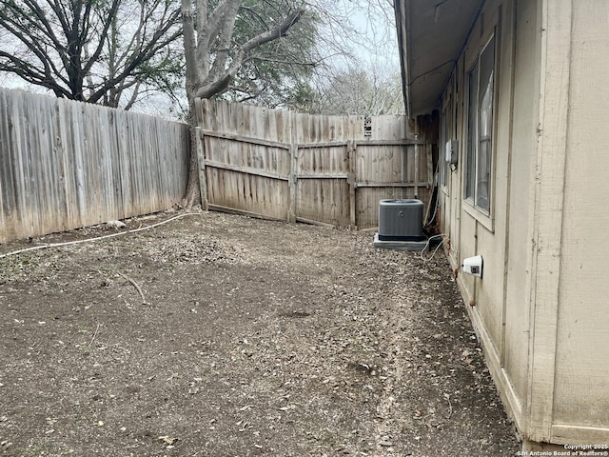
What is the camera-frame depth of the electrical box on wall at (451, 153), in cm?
510.9
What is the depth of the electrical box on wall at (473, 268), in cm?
333.8
